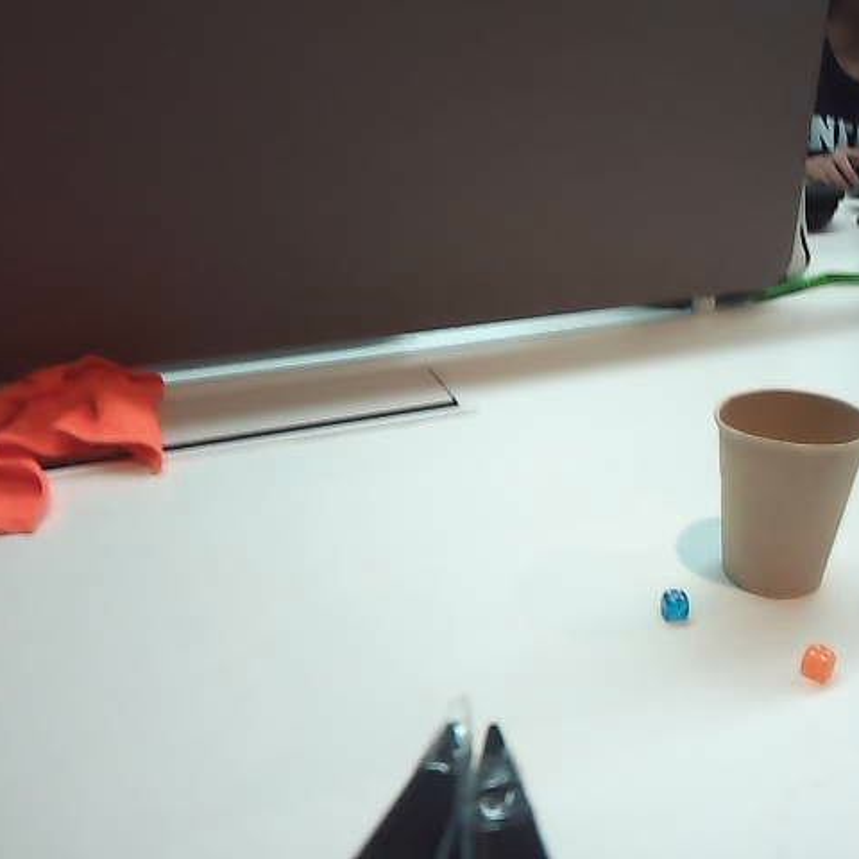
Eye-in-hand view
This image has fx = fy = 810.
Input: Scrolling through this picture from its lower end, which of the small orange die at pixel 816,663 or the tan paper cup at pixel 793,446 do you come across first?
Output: The small orange die.
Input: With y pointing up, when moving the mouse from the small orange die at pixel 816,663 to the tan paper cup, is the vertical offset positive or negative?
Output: Positive.
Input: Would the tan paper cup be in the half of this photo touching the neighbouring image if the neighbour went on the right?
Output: Yes.
